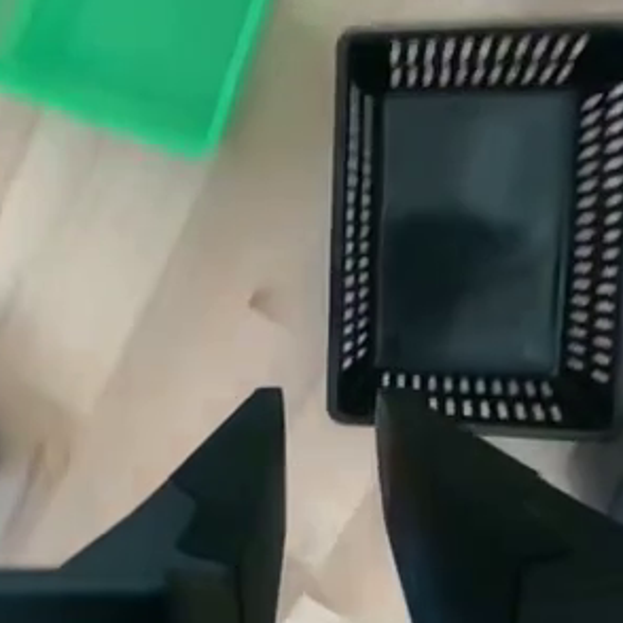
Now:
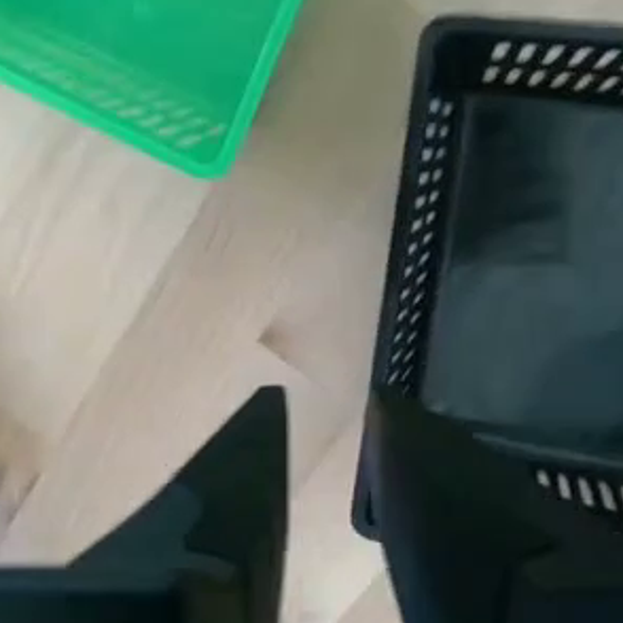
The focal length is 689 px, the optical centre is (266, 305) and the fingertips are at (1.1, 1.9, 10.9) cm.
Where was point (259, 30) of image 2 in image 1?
[225, 57]
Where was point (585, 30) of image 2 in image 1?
[444, 26]
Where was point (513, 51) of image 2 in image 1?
[403, 52]
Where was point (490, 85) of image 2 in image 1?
[397, 88]
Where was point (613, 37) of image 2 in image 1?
[462, 27]
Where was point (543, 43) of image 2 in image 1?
[420, 40]
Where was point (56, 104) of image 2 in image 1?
[83, 117]
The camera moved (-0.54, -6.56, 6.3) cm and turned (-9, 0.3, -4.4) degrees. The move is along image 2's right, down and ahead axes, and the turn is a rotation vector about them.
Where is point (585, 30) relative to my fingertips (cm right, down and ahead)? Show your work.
Same point in image 1: (444, 26)
Lens distortion: small
With the camera's turn undone = (444, 26) rotated by (9, -0.3, 4.4) degrees = (481, -93)
Parallax in y = -93 − 30 = -123 px
Pixels from centre = -93 − 305 = -398 px
Depth = (focal length × move down − pixels from centre × move ahead) ÷ parallax = (689 × (-6.56) − (-398) × 6.3) ÷ (-123) = (-4519.84 − (-2507.4)) ÷ (-123) = -2012.44 ÷ (-123) = 16.4 cm
Right of the camera = (x − centre x) × depth ÷ focal length = (585 − 266) × 16.4 ÷ 689 = 7.6 cm
Down from the camera = (y − centre y) × depth ÷ focal length = (30 − 305) × 16.4 ÷ 689 = -6.5 cm
Offset = (right, down, depth) − fingertips = (7.6, -6.5, 16.4) − (1.1, 1.9, 10.9) = (6.5, -8.4, 5.5) cm
Between the fingers? no
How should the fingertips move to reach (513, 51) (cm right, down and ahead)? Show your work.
Same point in image 1: (403, 52)
Lens distortion: small
With the camera's turn undone = (403, 52) rotated by (9, -0.3, 4.4) degrees = (434, -67)
Parallax in y = -67 − 51 = -118 px
Pixels from centre = -67 − 305 = -372 px
Depth = (focal length × move down − pixels from centre × move ahead) ÷ parallax = (689 × (-6.56) − (-372) × 6.3) ÷ (-118) = (-4519.84 − (-2343.6)) ÷ (-118) = -2176.24 ÷ (-118) = 18.4 cm
Right of the camera = (x − centre x) × depth ÷ focal length = (513 − 266) × 18.4 ÷ 689 = 6.6 cm
Down from the camera = (y − centre y) × depth ÷ focal length = (51 − 305) × 18.4 ÷ 689 = -6.8 cm
Offset = (right, down, depth) − fingertips = (6.6, -6.8, 18.4) − (1.1, 1.9, 10.9) = (5.5, -8.7, 7.5) cm
Between the fingers? no
